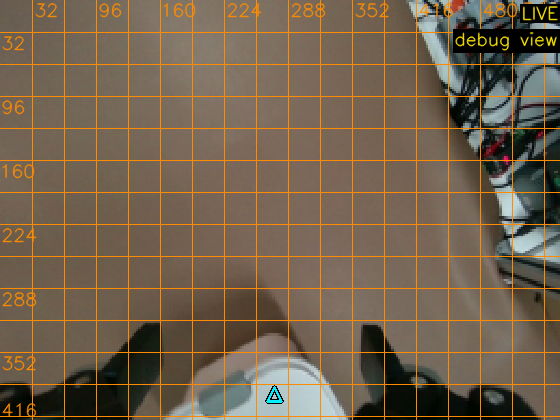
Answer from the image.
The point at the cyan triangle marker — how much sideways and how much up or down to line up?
Move the gripper 0.0 inches right and 7.5 inches down.

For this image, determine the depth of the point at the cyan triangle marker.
It's 16.9 inches away.

